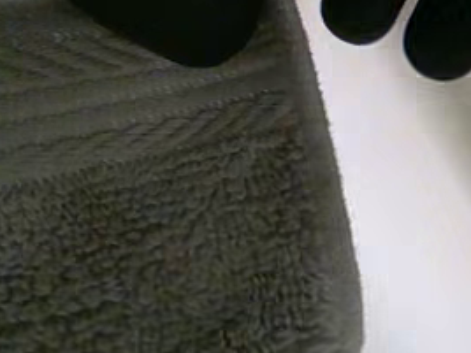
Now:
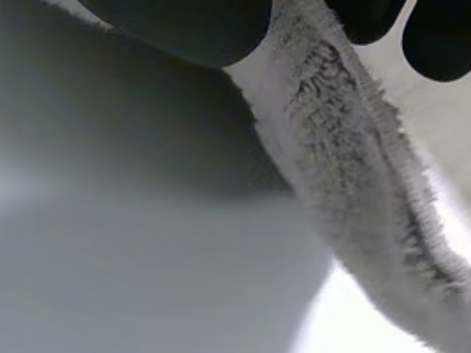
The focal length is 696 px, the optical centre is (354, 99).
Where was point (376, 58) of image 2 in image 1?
out of view
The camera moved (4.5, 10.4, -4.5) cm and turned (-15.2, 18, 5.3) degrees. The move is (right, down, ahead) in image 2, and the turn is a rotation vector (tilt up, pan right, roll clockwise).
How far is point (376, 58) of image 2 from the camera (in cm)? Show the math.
Same point in image 1: out of view, so can't triangulate
Depth by eye ≈ 61.2 cm
